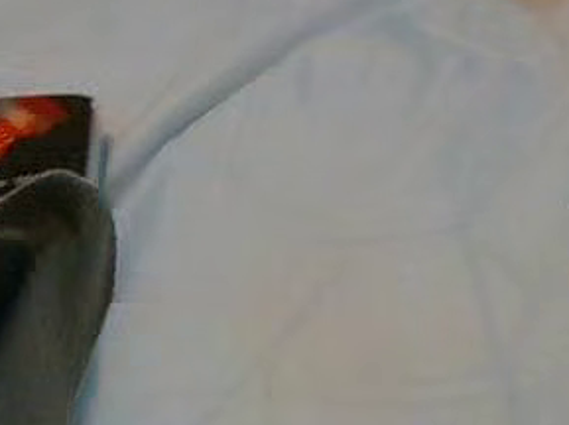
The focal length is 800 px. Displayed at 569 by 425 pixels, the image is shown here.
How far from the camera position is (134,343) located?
227 millimetres

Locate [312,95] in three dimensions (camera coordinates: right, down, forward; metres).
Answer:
(0.010, -0.045, 0.302)

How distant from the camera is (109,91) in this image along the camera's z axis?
30.8cm

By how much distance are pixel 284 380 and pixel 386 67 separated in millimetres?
145

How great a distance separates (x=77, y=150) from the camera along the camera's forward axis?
268mm

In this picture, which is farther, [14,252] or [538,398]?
[538,398]

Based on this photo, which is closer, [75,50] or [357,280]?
[357,280]

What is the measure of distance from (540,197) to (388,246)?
54 mm

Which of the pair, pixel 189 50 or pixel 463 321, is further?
pixel 189 50

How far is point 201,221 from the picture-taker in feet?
0.85

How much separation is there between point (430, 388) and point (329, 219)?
65 millimetres

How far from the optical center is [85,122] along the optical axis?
27.7 cm

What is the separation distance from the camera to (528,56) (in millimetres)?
313

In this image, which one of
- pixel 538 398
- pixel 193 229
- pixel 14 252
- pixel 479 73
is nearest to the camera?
pixel 14 252

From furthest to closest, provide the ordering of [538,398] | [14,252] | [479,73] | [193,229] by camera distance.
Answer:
1. [479,73]
2. [193,229]
3. [538,398]
4. [14,252]

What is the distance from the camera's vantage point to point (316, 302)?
235mm

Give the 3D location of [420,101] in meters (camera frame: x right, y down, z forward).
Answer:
(0.051, -0.042, 0.297)

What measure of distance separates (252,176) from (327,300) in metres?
0.06

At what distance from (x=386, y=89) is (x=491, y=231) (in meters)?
0.08

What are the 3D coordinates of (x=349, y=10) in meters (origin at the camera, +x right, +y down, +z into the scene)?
(0.028, -0.088, 0.343)

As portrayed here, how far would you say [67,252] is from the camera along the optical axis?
0.09 m

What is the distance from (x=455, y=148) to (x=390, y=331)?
0.08 metres

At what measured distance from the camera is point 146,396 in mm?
216
